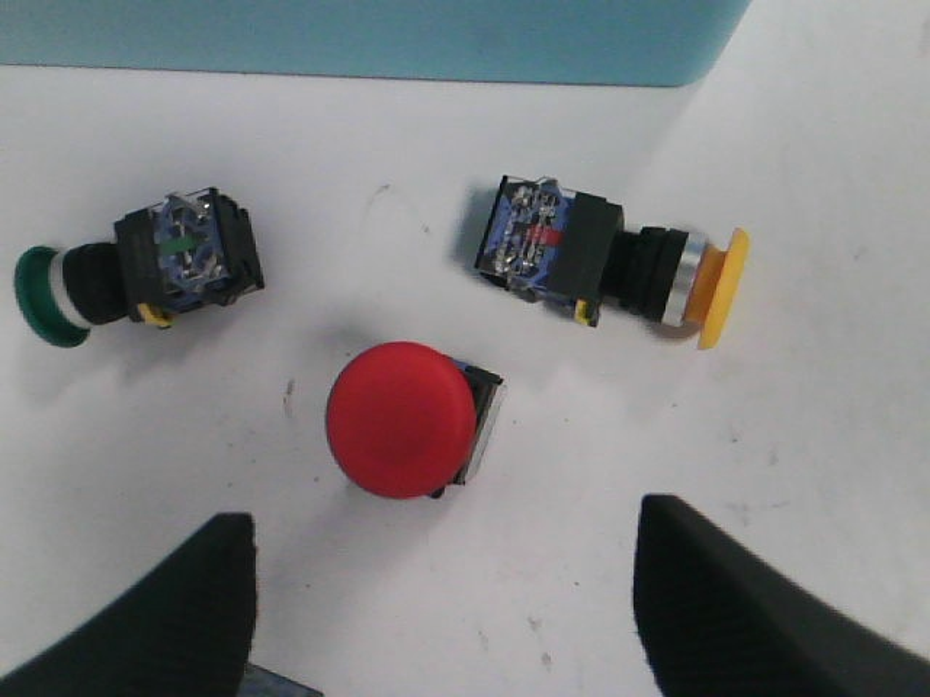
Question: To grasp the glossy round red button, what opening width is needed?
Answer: roughly 4.0 centimetres

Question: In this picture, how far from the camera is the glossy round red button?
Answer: roughly 18.8 centimetres

